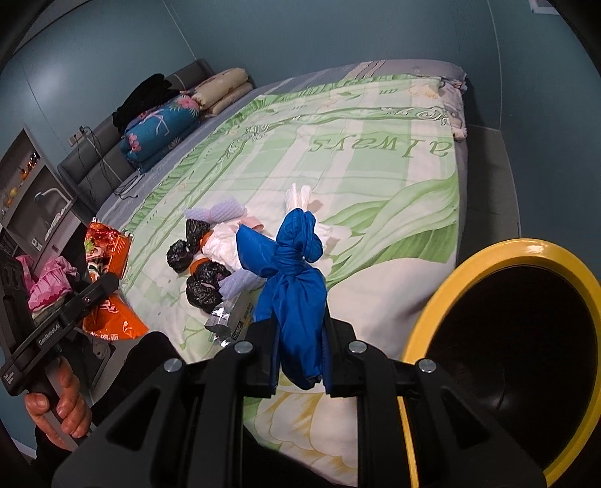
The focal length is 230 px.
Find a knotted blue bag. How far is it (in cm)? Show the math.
Pixel: (295, 292)
Opposite edges: (255, 310), (326, 292)
Span in the image = √((326 - 255)² + (310 - 292)²) = 73 px
Real span ≈ 3.7 cm
Distance = focal length × real span / span in the image = 230 × 3.7 / 73 = 11.7 cm
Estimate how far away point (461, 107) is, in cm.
54.0
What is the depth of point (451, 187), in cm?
32.5
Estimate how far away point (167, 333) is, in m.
0.329
